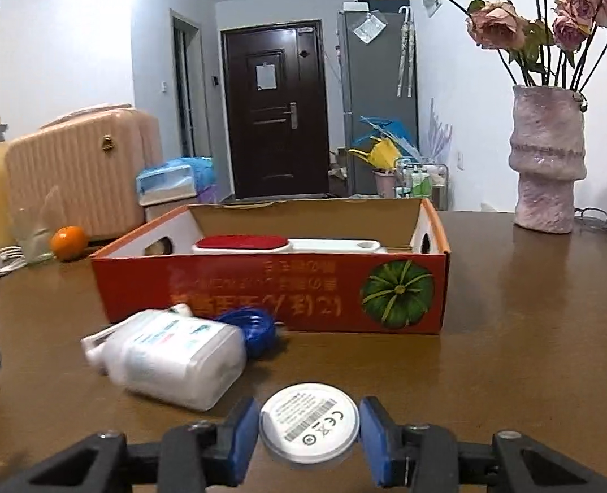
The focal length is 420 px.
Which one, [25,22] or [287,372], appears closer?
[287,372]

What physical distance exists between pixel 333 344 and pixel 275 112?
15.647ft

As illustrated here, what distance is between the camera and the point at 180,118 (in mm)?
3682

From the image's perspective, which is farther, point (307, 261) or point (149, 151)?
point (149, 151)

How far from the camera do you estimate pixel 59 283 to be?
52.8 cm

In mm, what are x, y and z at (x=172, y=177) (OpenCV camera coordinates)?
(-212, -117, 656)

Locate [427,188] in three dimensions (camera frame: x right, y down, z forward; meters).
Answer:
(0.611, -0.300, 2.022)

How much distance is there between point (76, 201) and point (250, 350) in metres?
0.544

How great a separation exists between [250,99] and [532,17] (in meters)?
4.154

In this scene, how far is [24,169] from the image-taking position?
656 millimetres

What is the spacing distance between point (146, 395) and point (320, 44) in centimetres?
489.7

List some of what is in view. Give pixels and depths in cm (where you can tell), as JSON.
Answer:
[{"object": "blue cap", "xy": [254, 329], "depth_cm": 31.7}, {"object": "white round disc", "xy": [309, 423], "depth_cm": 13.1}, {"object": "white bottle", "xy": [177, 358], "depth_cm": 24.8}, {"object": "red-topped brush", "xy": [239, 244]}, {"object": "orange cardboard box", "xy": [273, 290], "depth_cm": 34.1}]

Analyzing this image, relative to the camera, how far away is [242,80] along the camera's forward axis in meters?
4.692

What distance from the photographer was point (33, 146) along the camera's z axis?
2.118ft

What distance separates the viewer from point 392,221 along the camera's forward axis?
20.79 inches

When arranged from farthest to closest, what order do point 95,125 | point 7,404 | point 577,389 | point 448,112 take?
point 448,112
point 95,125
point 7,404
point 577,389

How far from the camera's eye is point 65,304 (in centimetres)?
45.3

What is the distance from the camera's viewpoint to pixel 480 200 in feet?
5.320
